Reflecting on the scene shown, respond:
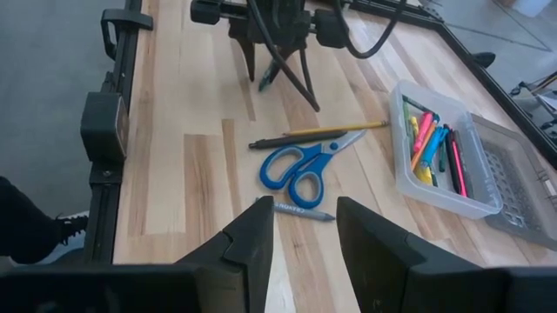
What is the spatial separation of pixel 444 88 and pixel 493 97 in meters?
0.155

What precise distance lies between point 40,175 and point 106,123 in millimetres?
1095

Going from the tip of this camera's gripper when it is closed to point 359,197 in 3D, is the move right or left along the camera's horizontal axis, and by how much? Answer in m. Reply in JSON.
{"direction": "right", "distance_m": 0.085}

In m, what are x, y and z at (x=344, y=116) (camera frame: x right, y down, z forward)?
(0.096, -0.061, 0.419)

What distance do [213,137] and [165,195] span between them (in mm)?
87

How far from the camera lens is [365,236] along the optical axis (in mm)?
78

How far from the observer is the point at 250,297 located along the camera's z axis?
63mm

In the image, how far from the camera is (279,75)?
1.398ft

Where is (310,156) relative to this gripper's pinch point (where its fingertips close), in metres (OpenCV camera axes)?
(0.026, -0.020, 0.225)

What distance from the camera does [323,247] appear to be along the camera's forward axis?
28.3cm

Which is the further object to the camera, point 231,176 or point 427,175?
point 427,175

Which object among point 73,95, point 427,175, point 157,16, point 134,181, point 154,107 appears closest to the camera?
point 134,181

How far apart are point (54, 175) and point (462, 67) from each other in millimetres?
1366

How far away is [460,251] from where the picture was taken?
337mm

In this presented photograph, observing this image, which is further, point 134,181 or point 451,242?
point 451,242

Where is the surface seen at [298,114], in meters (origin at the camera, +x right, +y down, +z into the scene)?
(0.026, -0.060, 0.388)

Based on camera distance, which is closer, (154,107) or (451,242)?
(154,107)

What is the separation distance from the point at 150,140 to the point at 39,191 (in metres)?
1.018

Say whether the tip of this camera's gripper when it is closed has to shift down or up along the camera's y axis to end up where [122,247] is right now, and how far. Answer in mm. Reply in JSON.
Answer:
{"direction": "down", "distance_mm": 53}

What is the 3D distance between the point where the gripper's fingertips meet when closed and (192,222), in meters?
0.176

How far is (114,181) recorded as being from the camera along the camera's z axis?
9.91 inches

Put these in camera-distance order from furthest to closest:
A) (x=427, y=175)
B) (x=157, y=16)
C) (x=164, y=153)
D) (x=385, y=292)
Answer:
1. (x=157, y=16)
2. (x=427, y=175)
3. (x=164, y=153)
4. (x=385, y=292)

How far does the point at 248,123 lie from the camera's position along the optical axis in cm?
34.9

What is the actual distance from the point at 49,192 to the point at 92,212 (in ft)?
3.359

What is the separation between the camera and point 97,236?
0.224m

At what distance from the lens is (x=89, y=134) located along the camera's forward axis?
0.221m

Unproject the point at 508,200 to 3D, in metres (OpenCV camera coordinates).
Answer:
(0.346, 0.064, 0.421)
